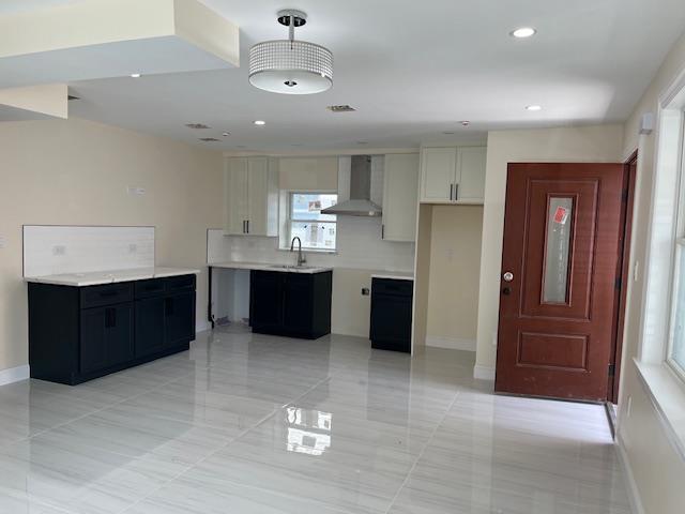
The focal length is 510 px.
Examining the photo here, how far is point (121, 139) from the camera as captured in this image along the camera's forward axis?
5.38 metres

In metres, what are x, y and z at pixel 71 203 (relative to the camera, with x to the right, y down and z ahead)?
(-2.59, -0.51, 4.87)

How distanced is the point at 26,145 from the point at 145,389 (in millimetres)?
2349

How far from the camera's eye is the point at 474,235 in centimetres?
609

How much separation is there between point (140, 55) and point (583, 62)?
236 cm

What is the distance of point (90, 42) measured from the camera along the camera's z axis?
2248mm

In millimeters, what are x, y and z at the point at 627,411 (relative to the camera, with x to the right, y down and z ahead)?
(1833, 994, 3281)

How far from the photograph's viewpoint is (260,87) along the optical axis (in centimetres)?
252

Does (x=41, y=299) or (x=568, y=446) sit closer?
(x=568, y=446)

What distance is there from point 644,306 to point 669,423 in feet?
3.28

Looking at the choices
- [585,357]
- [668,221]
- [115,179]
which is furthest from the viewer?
[115,179]

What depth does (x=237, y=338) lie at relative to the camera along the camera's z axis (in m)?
6.32

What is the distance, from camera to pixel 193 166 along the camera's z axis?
21.2 feet

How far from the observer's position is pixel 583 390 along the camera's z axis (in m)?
4.37

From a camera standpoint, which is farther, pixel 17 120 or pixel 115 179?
pixel 115 179

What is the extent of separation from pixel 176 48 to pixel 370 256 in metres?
4.60

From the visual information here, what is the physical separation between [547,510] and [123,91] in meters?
3.85

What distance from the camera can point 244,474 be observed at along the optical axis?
296cm

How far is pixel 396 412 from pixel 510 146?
267 cm

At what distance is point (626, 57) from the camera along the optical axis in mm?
2777

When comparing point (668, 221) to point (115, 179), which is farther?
point (115, 179)

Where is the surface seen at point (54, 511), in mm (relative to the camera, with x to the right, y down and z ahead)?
(-1432, 1262, 2535)

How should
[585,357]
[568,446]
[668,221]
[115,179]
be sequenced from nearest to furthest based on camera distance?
[668,221]
[568,446]
[585,357]
[115,179]
